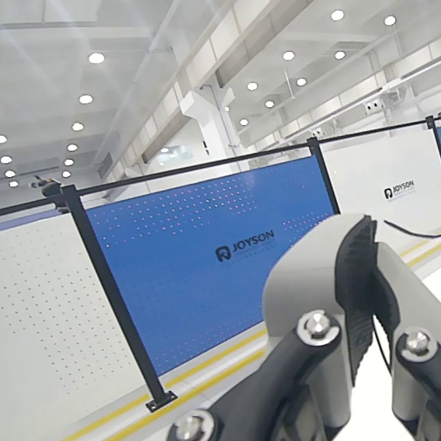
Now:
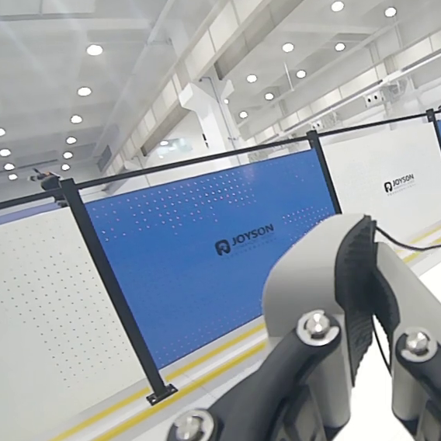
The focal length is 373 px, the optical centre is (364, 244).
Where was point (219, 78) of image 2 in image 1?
[220, 85]
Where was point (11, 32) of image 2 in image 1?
[13, 41]
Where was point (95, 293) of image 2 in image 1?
[95, 299]
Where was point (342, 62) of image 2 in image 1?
[342, 70]
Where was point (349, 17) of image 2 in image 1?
[349, 26]
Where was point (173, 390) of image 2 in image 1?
[173, 397]
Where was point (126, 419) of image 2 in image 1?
[126, 426]
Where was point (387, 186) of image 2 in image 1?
[388, 193]
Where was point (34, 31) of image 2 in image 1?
[37, 39]
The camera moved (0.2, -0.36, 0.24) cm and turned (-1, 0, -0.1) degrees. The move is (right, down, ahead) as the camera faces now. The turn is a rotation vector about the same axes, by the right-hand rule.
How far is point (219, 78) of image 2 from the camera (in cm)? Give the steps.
Match in image 1: (220, 85)
Lens distortion: too large to triangulate
Depth ≈ 620.2 cm
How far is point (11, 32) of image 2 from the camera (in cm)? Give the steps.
Match in image 1: (13, 41)
Lens distortion: too large to triangulate
Depth ≈ 414.7 cm
